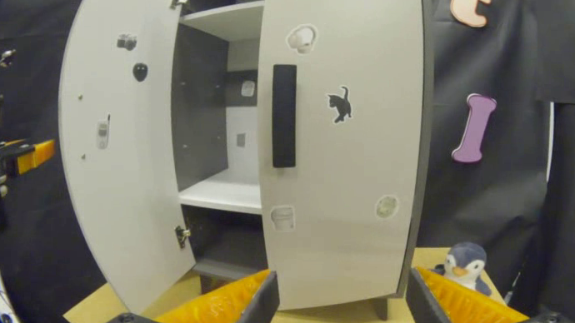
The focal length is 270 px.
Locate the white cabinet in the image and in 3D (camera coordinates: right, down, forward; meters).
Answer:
[237, 198], at (-0.103, 0.083, 0.525)

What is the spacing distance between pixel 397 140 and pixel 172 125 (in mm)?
440

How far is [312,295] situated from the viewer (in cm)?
47.0

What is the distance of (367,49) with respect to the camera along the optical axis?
35.4 centimetres

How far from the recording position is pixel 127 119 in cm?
38.6

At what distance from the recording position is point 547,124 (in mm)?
659

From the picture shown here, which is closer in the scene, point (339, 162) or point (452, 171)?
point (339, 162)

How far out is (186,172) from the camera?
0.580m

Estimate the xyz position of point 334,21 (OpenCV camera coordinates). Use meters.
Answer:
(0.061, -0.245, 0.351)

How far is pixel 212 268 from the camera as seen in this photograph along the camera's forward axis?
59.7 centimetres

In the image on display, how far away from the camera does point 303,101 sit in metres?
0.385

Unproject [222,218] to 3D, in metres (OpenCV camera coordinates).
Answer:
(-0.195, 0.184, 0.746)

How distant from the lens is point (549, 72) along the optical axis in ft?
1.829

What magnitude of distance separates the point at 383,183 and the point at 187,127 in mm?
439

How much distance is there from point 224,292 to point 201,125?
0.573 m

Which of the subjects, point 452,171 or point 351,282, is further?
point 452,171

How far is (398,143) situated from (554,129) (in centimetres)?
82.5

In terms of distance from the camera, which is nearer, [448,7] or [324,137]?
[324,137]
